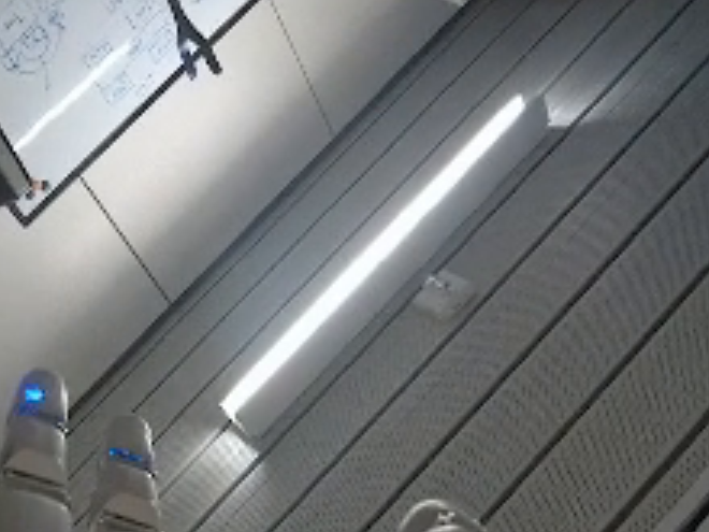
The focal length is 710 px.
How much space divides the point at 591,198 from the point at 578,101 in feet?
1.397

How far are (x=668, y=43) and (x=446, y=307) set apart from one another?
3.368 feet

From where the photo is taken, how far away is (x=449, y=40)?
3.000m

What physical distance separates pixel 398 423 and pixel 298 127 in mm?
1285

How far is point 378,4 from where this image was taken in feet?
9.347

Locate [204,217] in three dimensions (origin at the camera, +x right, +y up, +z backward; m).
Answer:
(-0.538, 0.157, -2.541)

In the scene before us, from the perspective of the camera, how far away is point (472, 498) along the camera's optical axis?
157.9 centimetres

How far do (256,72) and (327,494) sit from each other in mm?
1438

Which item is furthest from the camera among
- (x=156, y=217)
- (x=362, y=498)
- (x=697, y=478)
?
(x=156, y=217)

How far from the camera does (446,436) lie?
1721 mm

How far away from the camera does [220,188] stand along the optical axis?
2.560 m

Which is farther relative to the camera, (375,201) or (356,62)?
(356,62)

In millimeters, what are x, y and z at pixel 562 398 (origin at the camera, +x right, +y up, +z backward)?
(432, -278, -1685)

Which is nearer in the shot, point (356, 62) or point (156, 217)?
point (156, 217)

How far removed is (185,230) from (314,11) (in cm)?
82.3

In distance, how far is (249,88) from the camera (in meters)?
2.563

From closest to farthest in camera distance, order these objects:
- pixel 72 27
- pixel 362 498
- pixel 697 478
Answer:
pixel 697 478 → pixel 362 498 → pixel 72 27

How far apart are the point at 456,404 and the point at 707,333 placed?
504mm

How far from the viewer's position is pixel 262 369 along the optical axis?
6.319ft

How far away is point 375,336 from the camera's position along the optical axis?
2.036 meters

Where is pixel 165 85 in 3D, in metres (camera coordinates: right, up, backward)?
(-0.550, 0.475, -2.084)

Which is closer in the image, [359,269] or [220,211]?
[359,269]

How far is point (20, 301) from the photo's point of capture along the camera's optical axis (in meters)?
2.173
